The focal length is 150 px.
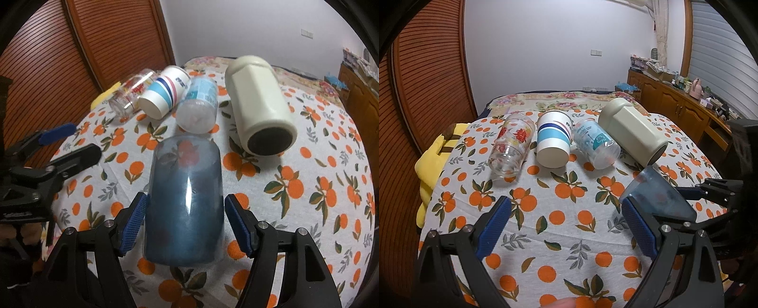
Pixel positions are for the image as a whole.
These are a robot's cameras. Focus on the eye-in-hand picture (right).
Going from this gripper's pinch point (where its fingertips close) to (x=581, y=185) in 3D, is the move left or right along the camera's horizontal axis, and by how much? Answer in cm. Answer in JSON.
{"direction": "right", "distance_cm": 2.1}

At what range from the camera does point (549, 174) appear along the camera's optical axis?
0.776ft

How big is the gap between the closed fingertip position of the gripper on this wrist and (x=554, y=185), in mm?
92

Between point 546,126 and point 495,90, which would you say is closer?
point 546,126

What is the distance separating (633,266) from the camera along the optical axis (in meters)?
0.13

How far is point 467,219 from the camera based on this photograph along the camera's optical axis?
160mm

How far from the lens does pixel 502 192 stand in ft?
0.67

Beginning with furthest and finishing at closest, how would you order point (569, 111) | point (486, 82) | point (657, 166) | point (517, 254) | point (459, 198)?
point (486, 82), point (569, 111), point (657, 166), point (459, 198), point (517, 254)

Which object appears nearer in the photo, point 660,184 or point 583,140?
point 660,184

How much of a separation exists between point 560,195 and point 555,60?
2.08 metres

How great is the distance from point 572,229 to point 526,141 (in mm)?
154

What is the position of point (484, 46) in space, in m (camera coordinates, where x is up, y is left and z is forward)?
(1.532, 1.151, 1.322)

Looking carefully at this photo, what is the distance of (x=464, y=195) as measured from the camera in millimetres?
189

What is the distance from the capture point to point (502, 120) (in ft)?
1.20

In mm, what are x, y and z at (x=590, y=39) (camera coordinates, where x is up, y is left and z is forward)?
(1678, -332, 1553)

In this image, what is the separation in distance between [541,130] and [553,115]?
0.04m

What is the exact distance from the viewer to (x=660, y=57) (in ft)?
4.62

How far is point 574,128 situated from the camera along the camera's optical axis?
263 millimetres

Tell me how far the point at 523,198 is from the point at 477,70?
226.1 centimetres

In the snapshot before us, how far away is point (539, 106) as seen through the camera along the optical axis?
1.06m

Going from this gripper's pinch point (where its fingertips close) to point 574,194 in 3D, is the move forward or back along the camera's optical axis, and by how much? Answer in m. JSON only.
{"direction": "forward", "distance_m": 0.078}

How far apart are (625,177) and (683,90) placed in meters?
1.93

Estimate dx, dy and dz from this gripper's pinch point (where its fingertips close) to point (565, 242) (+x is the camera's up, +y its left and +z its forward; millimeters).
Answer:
(-69, 2, 24)

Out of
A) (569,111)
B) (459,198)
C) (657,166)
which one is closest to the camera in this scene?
(459,198)

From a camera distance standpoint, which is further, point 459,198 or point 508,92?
point 508,92

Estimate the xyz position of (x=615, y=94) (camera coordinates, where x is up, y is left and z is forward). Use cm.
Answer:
(65.2, -49.1, 135.1)

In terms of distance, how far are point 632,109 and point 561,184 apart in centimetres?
19.4
